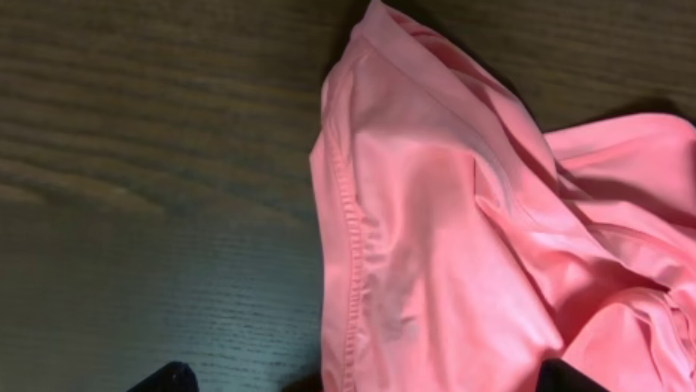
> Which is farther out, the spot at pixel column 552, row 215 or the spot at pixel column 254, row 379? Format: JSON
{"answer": "spot at pixel column 254, row 379"}
